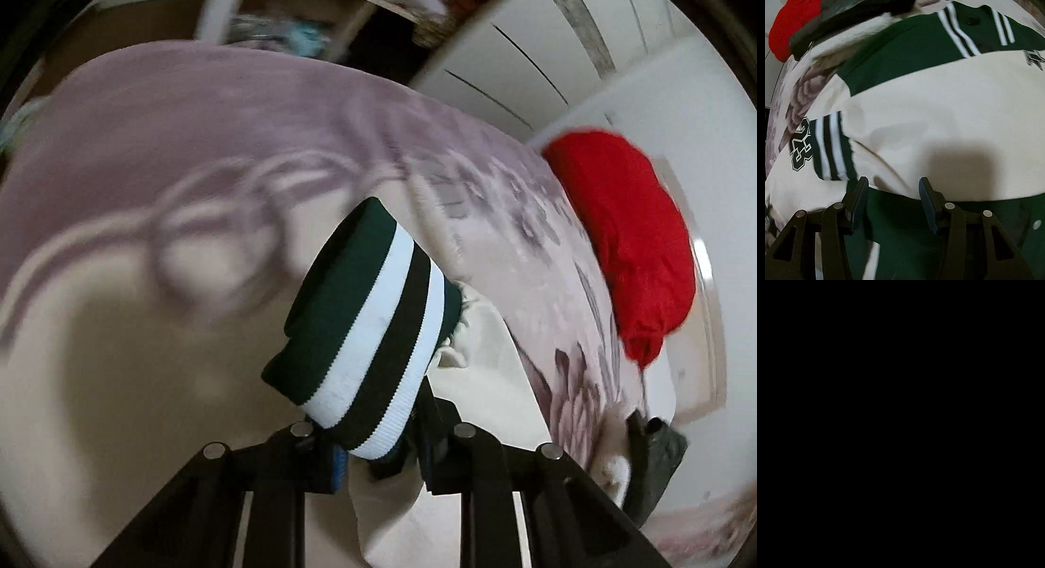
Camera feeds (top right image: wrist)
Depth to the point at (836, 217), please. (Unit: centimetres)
Around 5.9 cm
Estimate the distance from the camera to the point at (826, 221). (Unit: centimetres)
Around 5.3 cm
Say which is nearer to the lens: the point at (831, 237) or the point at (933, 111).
The point at (831, 237)
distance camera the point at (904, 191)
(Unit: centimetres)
Around 13.1 cm
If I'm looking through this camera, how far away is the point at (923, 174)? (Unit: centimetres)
Around 12.7 cm
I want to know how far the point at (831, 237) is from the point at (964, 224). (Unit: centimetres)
Around 7.1 cm
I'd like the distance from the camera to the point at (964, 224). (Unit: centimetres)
Around 5.6 cm
